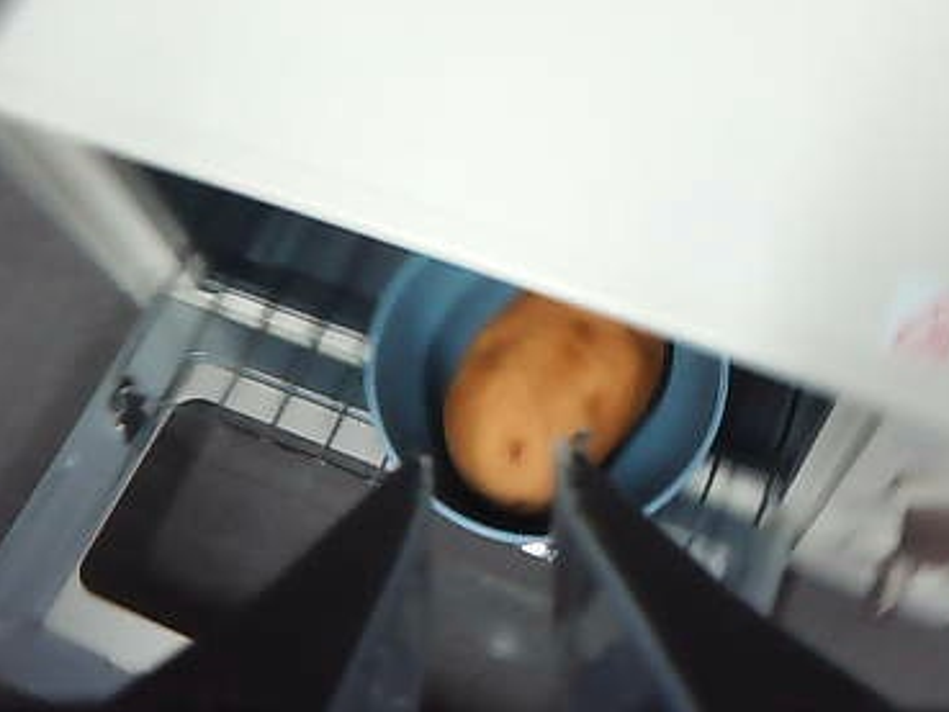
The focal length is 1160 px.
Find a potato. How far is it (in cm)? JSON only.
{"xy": [551, 371], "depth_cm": 36.8}
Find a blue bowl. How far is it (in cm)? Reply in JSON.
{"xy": [438, 307], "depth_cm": 39.9}
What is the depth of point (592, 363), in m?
0.368
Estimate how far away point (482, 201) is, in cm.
33.3
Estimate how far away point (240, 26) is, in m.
0.366
